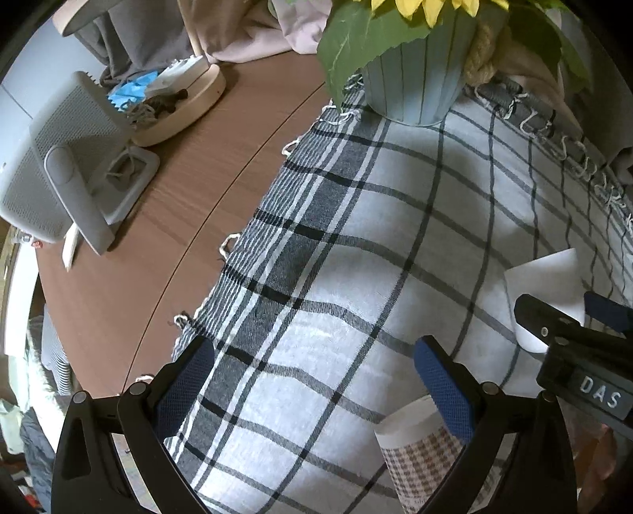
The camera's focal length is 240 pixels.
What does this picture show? A black gripper reaches over a brown wooden table partly covered by a fringed black and white checked cloth, with a patterned paper cup near one jaw and a potted yellow flower at the top.
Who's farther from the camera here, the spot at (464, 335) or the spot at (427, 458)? The farther one is the spot at (464, 335).
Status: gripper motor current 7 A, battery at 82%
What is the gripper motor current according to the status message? 7 A
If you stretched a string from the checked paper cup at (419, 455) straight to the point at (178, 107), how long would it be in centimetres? 41.5 centimetres or so.
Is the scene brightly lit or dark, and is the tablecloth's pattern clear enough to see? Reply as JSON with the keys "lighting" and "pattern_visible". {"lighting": "bright", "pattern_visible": true}
